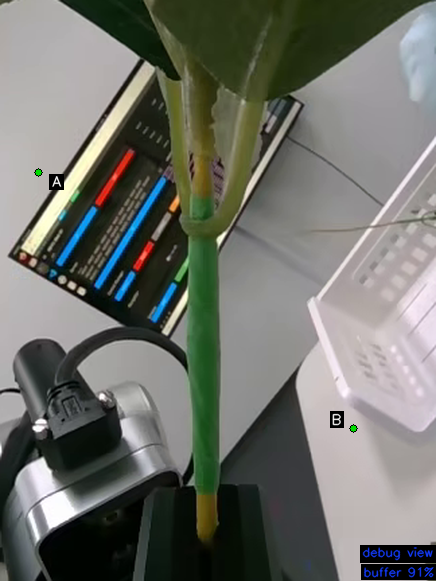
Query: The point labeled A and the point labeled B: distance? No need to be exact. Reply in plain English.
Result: Looks like 1.8 m.
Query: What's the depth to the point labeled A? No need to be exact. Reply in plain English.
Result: Estimated at 2.2 m.
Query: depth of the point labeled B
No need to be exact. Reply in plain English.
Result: It's about 0.8 m away.
